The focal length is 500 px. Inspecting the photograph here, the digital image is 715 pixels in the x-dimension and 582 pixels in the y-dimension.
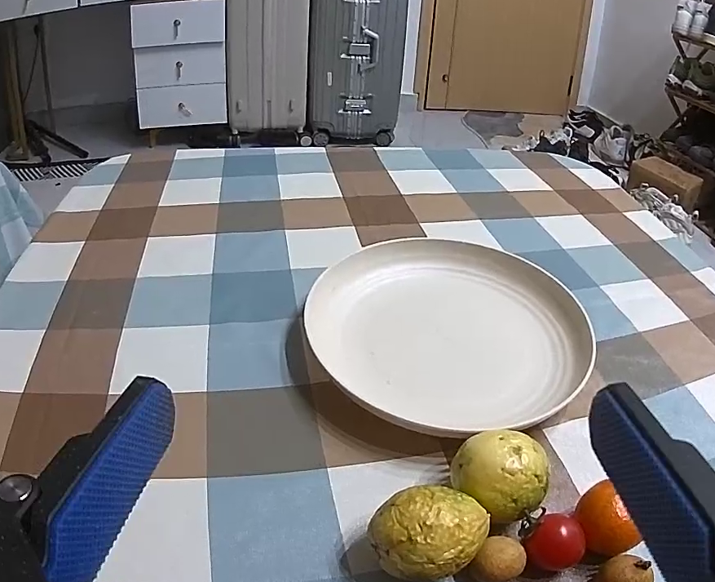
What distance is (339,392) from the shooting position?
311 mm

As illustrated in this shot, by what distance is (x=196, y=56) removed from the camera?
159.5 centimetres

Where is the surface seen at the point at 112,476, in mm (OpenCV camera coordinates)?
(-46, 36, 82)

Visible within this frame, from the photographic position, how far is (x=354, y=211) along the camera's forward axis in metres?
0.509

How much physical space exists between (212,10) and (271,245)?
4.827ft

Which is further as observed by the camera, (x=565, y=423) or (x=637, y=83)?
(x=637, y=83)

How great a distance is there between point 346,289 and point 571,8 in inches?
101.45

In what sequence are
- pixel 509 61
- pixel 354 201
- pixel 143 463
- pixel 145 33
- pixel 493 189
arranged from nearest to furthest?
pixel 143 463, pixel 354 201, pixel 493 189, pixel 145 33, pixel 509 61

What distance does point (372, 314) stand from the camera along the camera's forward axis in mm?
366

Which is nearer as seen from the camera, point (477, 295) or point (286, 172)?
point (477, 295)

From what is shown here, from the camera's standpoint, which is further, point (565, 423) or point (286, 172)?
point (286, 172)

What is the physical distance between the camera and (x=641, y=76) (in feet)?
6.597

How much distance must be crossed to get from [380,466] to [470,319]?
14.4 cm

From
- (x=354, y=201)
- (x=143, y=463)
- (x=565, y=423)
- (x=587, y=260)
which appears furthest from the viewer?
(x=354, y=201)

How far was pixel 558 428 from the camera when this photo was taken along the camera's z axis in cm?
29.0

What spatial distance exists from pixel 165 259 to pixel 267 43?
1468 millimetres

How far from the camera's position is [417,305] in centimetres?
37.6

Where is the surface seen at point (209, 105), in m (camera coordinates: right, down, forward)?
(-0.556, -0.676, 1.721)

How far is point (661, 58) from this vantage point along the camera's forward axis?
184.7 centimetres

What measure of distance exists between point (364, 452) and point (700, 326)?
1.045ft

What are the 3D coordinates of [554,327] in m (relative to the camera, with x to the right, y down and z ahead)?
(0.147, 0.030, 0.357)

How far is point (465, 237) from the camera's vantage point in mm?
474

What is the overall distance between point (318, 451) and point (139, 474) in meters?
0.191
